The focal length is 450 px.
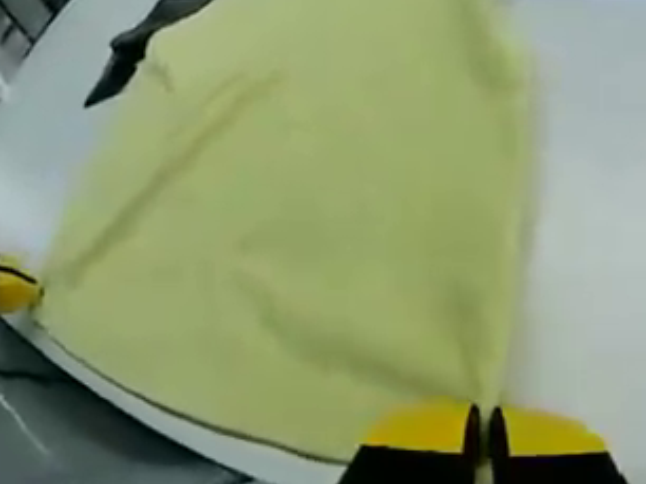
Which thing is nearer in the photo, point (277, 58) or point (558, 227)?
point (558, 227)

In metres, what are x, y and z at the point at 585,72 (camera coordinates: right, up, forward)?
(0.104, 0.070, 0.149)

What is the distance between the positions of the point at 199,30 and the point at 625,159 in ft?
1.127

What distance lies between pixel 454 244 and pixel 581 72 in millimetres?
93

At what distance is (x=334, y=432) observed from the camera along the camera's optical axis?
13.7 centimetres

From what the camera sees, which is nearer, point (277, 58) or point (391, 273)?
point (391, 273)

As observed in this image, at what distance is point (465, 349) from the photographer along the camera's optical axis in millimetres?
123

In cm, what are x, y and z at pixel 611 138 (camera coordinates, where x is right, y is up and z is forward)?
(10.1, 3.7, 13.1)

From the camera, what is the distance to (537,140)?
147 mm

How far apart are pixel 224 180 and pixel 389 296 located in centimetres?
11.7

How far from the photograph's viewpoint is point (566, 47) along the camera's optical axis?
15.9cm

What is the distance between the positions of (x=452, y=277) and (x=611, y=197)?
0.060 meters

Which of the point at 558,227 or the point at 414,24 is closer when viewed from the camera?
the point at 558,227

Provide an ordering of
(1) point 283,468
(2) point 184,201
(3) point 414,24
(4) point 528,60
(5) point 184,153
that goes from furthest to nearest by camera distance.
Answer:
(5) point 184,153 > (2) point 184,201 > (3) point 414,24 > (4) point 528,60 > (1) point 283,468

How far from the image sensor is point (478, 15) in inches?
7.25

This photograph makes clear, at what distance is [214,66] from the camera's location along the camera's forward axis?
0.295 metres

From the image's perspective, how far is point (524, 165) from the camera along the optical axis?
144mm

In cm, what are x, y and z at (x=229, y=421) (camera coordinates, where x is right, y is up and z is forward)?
(-4.0, -6.7, 16.0)

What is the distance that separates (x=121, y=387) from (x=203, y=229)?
0.092 m

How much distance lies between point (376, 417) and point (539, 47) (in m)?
0.166

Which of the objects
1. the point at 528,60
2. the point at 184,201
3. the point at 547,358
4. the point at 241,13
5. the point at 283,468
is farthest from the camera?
the point at 241,13

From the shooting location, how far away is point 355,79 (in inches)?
8.34

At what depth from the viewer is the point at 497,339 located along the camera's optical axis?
120mm
